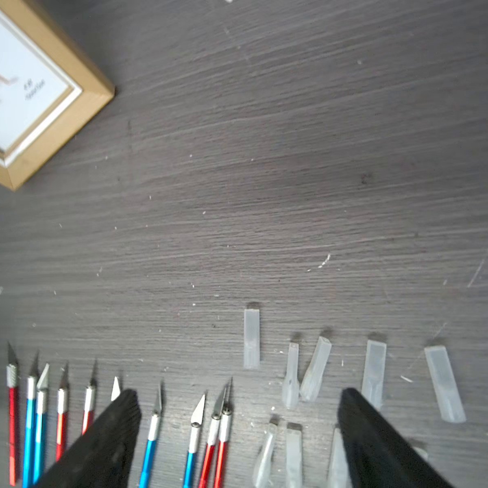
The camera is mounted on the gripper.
[request] sideways move needed to align with the translucent protective cap at (313, 377), in millimetres?
[reply] right 49 millimeters
[request] if the hand moves 140 millimeters straight ahead, does it still fall short of the translucent protective cap at (313, 377)
Write 1 for yes and 0 for no.
[reply] 0
